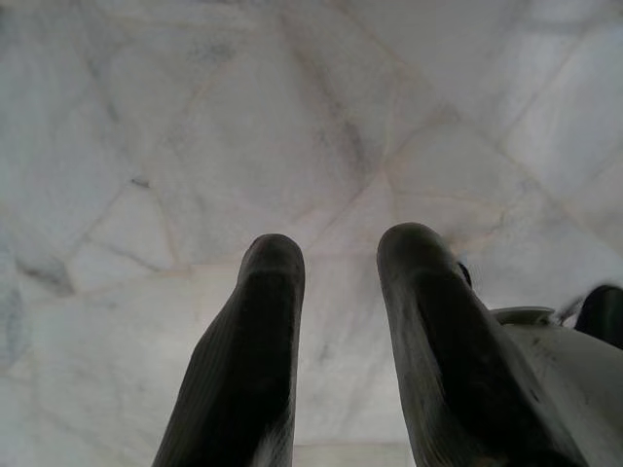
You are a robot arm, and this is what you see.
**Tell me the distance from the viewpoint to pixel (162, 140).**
671 mm

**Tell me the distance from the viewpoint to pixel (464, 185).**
626 mm

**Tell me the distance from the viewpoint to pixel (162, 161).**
673 mm

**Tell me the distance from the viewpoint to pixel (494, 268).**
629 mm

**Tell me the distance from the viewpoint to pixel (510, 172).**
620 mm

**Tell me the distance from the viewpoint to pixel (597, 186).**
610 mm

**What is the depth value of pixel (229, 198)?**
666 mm

